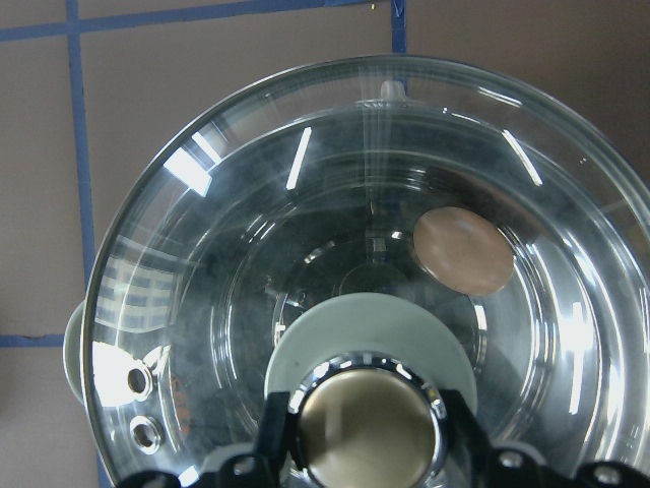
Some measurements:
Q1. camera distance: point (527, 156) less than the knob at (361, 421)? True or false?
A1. false

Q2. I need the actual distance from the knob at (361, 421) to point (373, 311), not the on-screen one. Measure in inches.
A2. approx. 1.4 inches

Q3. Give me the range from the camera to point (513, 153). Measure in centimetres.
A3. approx. 19.6 centimetres

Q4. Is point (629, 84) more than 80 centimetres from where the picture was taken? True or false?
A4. false

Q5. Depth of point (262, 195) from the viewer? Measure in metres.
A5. approx. 0.233 metres

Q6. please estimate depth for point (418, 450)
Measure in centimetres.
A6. approx. 13.2 centimetres

